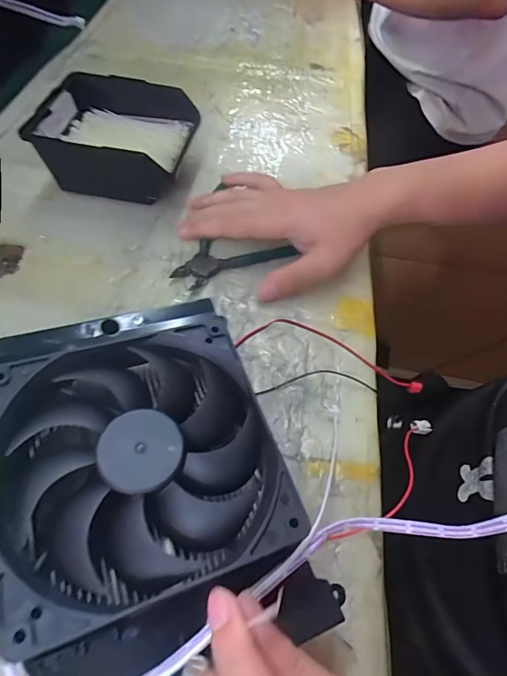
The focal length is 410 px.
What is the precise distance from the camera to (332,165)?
0.453 m

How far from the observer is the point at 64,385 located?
7.78 inches

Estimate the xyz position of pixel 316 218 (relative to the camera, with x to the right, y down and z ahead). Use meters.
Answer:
(0.050, -0.095, 0.327)

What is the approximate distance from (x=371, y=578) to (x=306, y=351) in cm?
15.5

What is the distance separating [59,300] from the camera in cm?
32.6

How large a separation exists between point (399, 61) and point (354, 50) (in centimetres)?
29.3

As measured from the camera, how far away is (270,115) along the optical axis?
51.0cm

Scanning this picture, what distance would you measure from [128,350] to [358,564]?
0.599 feet

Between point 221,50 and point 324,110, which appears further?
point 221,50

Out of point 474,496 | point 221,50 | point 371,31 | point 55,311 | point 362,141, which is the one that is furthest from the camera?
point 371,31

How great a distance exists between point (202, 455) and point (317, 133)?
16.96 inches

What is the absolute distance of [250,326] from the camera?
33.3 cm

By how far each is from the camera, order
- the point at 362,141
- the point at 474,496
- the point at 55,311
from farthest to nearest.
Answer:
the point at 362,141 → the point at 55,311 → the point at 474,496

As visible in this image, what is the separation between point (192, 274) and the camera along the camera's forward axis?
0.351 m

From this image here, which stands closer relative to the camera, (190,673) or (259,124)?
(190,673)

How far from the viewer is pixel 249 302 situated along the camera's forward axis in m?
0.344

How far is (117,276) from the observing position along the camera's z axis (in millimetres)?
347

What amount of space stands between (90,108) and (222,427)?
1.238ft

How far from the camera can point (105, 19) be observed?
61.1cm

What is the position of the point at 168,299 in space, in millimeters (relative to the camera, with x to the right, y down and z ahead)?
(-70, -32, 340)

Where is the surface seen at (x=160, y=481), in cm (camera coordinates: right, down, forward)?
(-4.0, 6.2, 17.8)

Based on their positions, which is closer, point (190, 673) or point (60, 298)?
point (190, 673)

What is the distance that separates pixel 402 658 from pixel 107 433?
273 millimetres
